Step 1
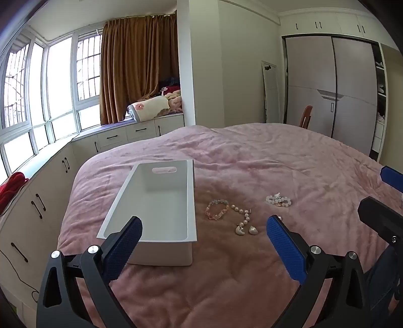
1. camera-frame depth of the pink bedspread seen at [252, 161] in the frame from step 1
The depth of the pink bedspread seen at [252, 161] in the frame from step 1 is 22.1 in.
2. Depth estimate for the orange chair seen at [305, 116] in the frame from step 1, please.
The depth of the orange chair seen at [305, 116] in the frame from step 1 is 53.9 in.
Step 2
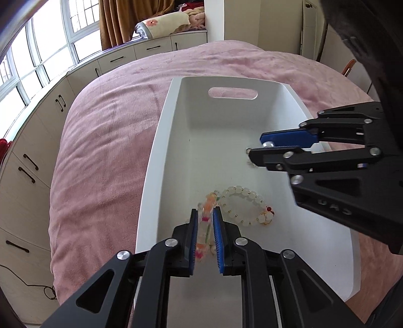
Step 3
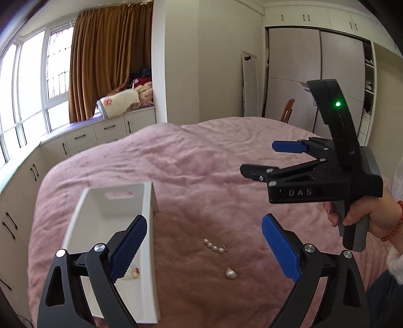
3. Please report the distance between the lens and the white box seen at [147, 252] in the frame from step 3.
Looking through the camera, the white box seen at [147, 252] in the frame from step 3 is about 7.9 in away.
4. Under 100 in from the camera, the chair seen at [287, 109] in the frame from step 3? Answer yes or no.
Yes
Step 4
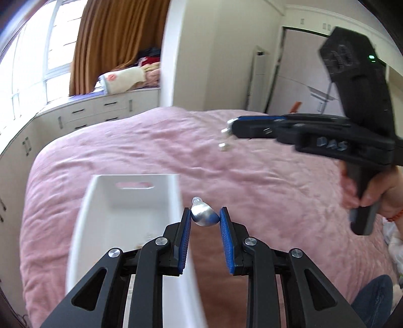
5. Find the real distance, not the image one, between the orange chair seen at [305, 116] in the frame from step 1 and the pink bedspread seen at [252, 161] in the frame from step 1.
The 3D distance between the orange chair seen at [305, 116] in the frame from step 1 and the pink bedspread seen at [252, 161] in the frame from step 1 comes to 54.7 in.
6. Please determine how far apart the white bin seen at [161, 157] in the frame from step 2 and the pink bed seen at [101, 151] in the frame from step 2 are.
The estimated distance from the pink bed seen at [101, 151] in the frame from step 2 to the white bin seen at [161, 157] in the frame from step 2 is 7.9 in.
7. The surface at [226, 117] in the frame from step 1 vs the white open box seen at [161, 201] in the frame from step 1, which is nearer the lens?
Of the surface at [226, 117] in the frame from step 1 and the white open box seen at [161, 201] in the frame from step 1, the camera is closer to the white open box seen at [161, 201] in the frame from step 1.
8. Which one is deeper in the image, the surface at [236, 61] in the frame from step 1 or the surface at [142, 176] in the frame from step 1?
Between the surface at [142, 176] in the frame from step 1 and the surface at [236, 61] in the frame from step 1, the greater distance from the camera belongs to the surface at [236, 61] in the frame from step 1.
